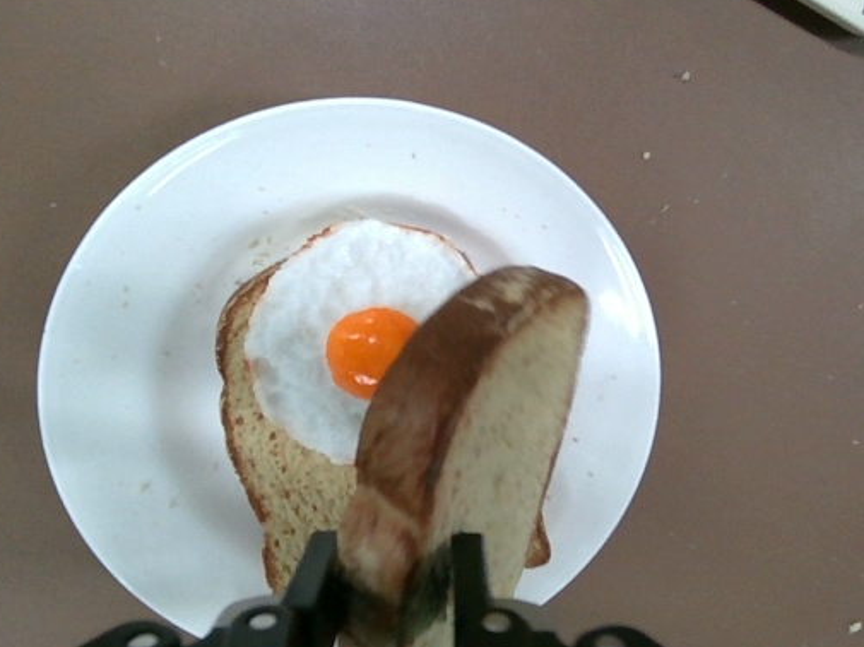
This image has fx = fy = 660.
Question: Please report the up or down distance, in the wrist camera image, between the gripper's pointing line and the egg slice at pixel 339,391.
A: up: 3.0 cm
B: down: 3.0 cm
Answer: A

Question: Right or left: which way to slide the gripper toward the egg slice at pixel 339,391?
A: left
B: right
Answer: A

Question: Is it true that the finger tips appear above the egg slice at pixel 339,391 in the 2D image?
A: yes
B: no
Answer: B

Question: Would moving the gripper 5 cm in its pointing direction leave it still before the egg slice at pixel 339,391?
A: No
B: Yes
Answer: B

